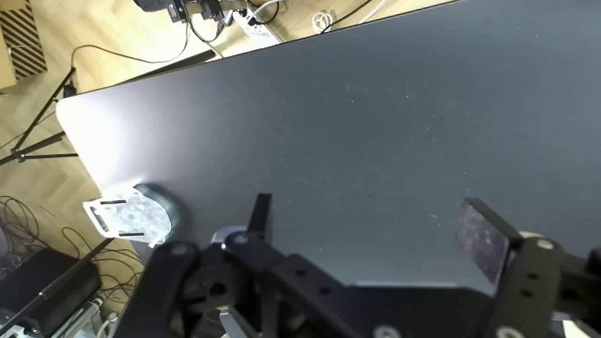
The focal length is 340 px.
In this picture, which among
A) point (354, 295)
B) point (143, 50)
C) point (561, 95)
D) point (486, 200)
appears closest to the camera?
point (354, 295)

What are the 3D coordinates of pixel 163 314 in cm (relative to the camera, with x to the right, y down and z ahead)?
(-3.3, 3.4, 8.2)

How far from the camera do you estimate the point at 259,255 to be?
4.23 inches

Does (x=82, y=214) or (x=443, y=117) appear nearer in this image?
(x=443, y=117)

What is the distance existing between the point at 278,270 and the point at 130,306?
3.7 cm

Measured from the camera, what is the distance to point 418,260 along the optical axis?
789 mm

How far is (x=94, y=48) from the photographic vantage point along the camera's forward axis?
1.709 metres

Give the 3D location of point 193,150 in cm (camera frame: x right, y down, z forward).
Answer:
(-25.7, -4.8, 81.2)

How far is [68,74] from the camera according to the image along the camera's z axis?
1808 millimetres

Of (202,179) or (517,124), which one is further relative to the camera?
(202,179)

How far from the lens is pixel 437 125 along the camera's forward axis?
0.629 meters

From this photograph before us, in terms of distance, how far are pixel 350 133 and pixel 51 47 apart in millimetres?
1855

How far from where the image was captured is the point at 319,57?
62.8cm

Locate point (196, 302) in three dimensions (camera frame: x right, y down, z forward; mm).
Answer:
(-34, 43, 111)

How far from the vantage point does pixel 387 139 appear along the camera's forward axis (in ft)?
2.194

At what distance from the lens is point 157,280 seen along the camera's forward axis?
0.094 m

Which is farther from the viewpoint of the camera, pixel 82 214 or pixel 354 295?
pixel 82 214

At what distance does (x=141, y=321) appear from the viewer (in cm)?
8.0

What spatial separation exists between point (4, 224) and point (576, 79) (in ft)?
11.379

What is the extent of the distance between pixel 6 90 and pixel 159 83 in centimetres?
190.7

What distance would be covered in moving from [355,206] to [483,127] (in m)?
0.299

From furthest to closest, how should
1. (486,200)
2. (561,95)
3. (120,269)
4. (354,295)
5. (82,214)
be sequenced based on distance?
(120,269)
(82,214)
(486,200)
(561,95)
(354,295)

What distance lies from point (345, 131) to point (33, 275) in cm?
277.1
